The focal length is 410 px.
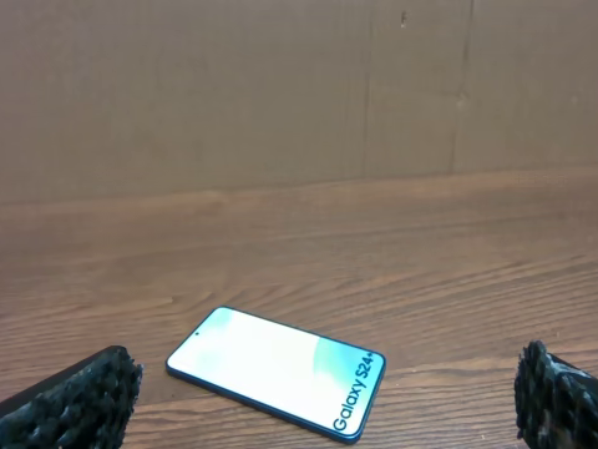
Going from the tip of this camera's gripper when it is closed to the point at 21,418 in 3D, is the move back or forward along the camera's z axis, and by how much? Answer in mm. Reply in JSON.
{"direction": "back", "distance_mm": 28}

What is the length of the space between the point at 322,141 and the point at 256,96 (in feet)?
0.375

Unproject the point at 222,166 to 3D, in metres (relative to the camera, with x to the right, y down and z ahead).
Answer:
(-0.112, -0.085, 0.609)

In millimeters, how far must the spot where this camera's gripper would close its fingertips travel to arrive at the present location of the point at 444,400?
226

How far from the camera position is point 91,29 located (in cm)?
51.7

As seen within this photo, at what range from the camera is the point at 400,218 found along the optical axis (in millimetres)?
517

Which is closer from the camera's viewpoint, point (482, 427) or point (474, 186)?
point (482, 427)

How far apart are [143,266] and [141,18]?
30.9cm

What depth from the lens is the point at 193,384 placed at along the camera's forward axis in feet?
1.006

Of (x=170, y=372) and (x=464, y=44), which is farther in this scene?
(x=464, y=44)

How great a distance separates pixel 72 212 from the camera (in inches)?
22.58

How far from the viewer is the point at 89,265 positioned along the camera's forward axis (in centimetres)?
45.8

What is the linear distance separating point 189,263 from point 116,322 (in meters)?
0.099

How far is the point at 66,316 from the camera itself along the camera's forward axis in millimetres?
384

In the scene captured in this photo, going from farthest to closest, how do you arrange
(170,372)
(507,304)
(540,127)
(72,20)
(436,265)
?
(540,127), (72,20), (436,265), (507,304), (170,372)

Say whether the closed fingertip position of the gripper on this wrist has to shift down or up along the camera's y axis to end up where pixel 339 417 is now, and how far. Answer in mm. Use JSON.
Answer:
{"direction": "down", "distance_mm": 93}

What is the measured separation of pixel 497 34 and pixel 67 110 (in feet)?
1.975

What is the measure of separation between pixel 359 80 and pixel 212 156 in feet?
0.782

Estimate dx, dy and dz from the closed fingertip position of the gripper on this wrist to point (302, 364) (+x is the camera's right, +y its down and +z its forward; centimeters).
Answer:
(-0.4, 7.1, 20.9)

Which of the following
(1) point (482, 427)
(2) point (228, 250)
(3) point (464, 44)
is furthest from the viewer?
(3) point (464, 44)

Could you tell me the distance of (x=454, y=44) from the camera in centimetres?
56.0

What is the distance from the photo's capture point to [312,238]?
48.2cm

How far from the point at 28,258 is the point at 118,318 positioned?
0.177 metres

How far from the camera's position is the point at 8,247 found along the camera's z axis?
50.0cm

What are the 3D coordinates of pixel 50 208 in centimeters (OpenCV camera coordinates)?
(-34.4, -2.2, 58.9)

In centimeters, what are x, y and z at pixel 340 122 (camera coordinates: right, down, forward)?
(6.2, -15.0, 59.6)

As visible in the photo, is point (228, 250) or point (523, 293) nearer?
point (523, 293)
